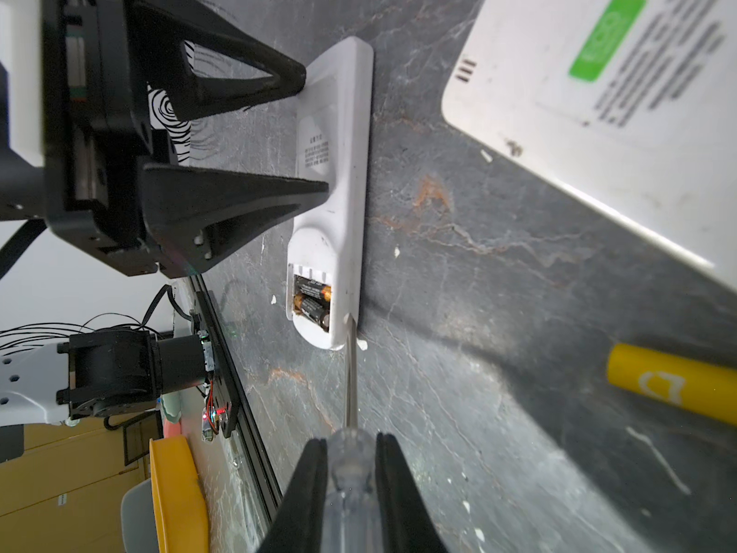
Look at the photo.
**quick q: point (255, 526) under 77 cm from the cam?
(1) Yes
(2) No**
1

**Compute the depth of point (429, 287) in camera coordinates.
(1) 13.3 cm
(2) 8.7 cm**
1

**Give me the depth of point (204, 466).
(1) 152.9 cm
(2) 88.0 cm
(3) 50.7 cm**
3

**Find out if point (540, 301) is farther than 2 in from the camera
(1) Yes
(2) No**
1

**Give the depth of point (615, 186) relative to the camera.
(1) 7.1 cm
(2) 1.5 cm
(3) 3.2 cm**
1

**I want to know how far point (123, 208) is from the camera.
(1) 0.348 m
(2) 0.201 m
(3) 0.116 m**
3

